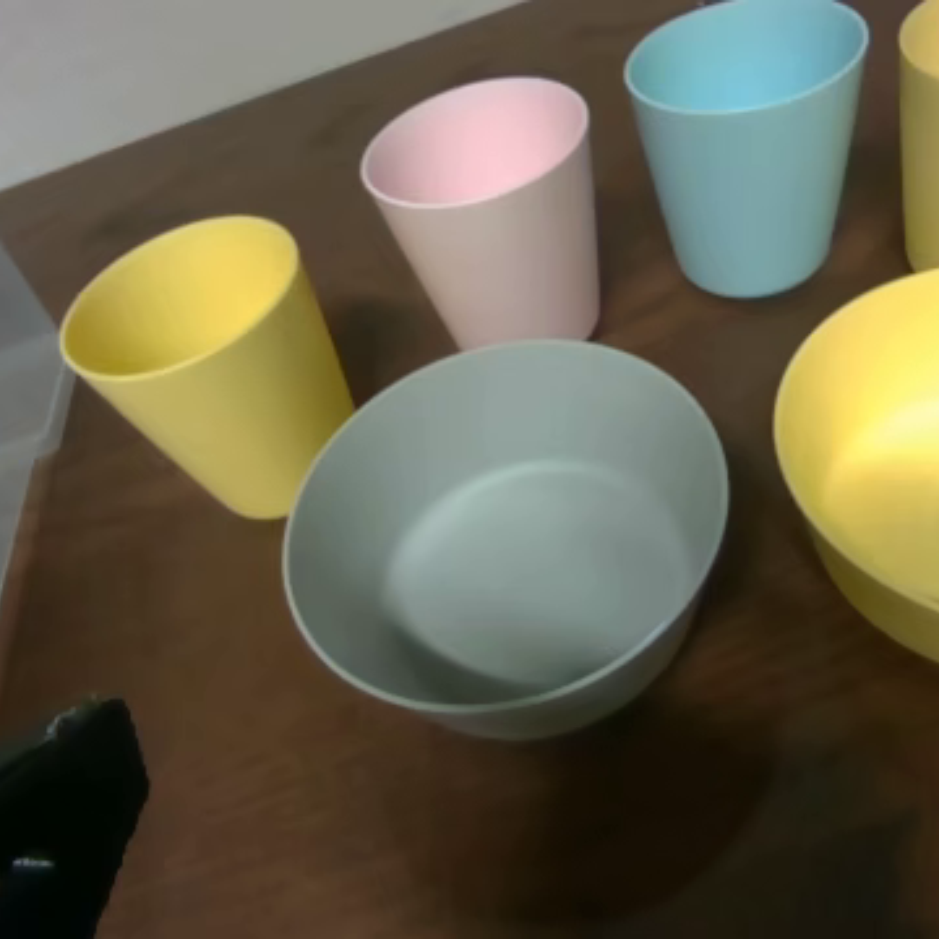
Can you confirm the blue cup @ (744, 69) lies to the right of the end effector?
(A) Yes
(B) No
A
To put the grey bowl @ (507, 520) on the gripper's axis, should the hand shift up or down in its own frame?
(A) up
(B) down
B
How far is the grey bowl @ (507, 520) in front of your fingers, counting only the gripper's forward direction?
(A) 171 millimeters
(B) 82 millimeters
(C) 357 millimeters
A
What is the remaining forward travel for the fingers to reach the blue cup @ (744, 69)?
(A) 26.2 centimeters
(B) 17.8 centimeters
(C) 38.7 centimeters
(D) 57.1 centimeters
A
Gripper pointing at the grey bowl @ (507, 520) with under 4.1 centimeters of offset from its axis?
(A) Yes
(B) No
B
